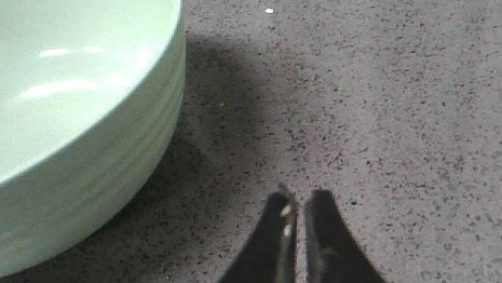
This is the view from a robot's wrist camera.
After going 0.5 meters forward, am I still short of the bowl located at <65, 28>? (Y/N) N
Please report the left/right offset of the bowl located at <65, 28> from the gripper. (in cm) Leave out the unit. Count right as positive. -13.8
